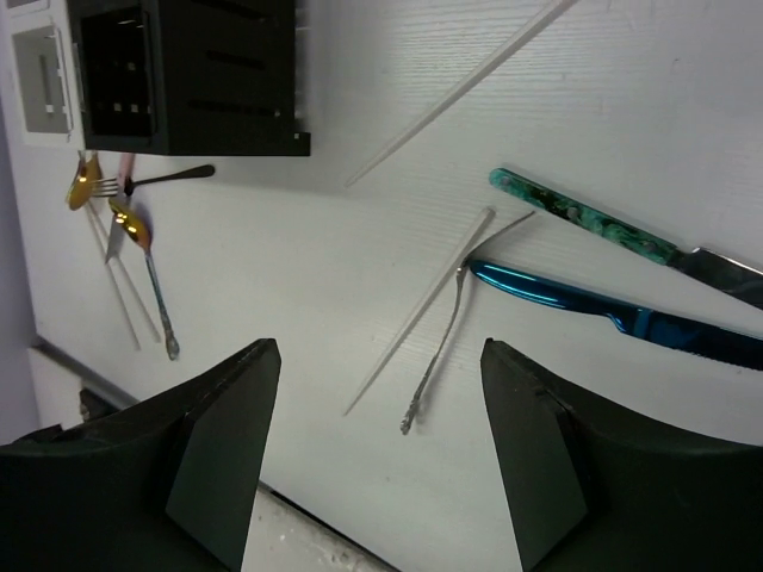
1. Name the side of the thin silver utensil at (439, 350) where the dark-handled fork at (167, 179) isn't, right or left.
right
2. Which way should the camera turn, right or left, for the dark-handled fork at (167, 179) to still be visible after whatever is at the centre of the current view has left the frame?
left
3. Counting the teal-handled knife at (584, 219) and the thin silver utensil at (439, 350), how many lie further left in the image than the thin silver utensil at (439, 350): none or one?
none
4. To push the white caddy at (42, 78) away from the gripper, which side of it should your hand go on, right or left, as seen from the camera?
right
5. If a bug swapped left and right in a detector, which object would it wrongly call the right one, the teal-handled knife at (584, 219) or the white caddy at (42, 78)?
the white caddy
